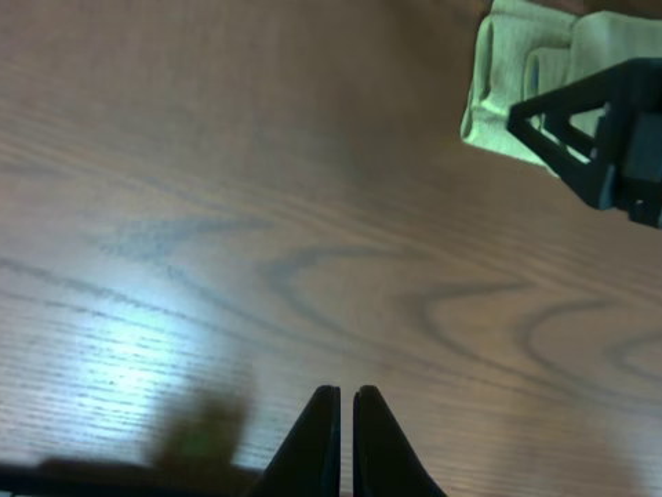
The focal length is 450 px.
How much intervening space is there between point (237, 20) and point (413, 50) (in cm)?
12.8

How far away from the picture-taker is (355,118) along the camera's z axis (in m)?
0.330

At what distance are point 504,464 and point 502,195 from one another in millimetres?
228

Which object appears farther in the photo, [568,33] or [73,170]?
[568,33]

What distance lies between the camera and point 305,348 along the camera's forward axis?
338mm

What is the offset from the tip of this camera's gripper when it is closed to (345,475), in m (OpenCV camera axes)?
(0.009, 0.140, 0.246)

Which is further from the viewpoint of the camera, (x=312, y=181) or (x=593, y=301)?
(x=593, y=301)

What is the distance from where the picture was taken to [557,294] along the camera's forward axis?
37.1cm

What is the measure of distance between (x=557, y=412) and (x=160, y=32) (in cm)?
43.1

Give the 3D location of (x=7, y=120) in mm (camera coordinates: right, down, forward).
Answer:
(-208, -82, 292)

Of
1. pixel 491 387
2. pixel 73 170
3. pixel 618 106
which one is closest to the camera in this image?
pixel 618 106

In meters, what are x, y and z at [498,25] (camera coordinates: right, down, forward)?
(0.129, -0.171, 0.339)

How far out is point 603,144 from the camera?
203 millimetres

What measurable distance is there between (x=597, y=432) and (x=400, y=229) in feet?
0.858

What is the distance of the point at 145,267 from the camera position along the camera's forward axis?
31.4 centimetres

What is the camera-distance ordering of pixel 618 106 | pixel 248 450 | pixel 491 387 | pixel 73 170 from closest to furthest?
pixel 618 106, pixel 73 170, pixel 248 450, pixel 491 387

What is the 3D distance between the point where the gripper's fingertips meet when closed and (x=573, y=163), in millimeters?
187

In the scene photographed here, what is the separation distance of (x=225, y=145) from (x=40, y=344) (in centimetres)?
18.4

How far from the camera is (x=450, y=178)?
1.136 ft

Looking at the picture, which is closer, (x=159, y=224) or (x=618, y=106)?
(x=618, y=106)

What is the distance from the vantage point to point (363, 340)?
345mm

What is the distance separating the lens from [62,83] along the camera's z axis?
0.971ft

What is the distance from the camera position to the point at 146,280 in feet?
1.033

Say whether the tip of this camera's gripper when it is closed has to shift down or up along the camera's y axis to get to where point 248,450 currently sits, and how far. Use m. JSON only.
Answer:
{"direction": "down", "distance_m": 0.118}

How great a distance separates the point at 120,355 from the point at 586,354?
375 mm

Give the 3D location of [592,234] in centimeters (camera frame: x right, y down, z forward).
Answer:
(22.2, -1.2, 37.2)

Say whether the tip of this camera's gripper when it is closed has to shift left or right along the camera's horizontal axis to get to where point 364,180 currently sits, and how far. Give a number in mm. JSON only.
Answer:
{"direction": "right", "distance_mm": 23}
